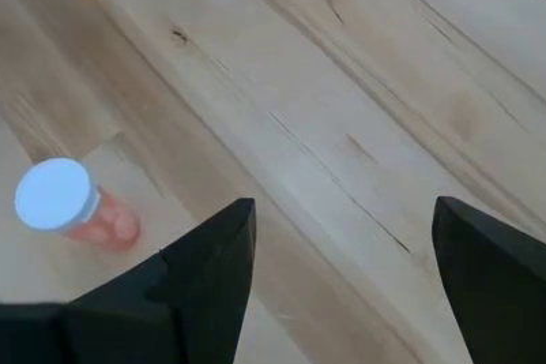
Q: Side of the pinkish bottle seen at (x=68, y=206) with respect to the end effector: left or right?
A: left
